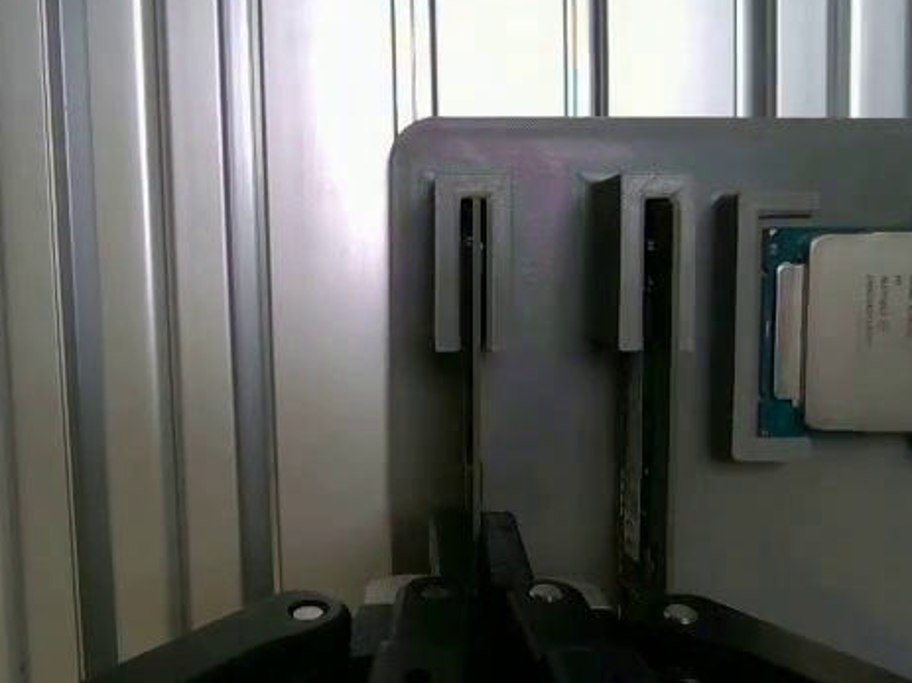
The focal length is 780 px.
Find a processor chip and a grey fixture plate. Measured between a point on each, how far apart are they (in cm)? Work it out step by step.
Processor chip: at (887, 327), depth ≈ 16.1 cm
Grey fixture plate: at (550, 465), depth ≈ 17.4 cm
Gap across the image ≈ 7.5 cm
Depth gap = 17.4 - 16.1 = 1.3 cm
Straight-line distance = √(gap across the image² + depth gap²) = √(7.5² + 1.3²) = 7.6 cm
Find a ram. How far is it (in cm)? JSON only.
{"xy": [469, 308], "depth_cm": 15.2}
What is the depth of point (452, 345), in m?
0.15
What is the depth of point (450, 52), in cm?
17.8
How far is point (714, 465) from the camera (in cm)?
17.5
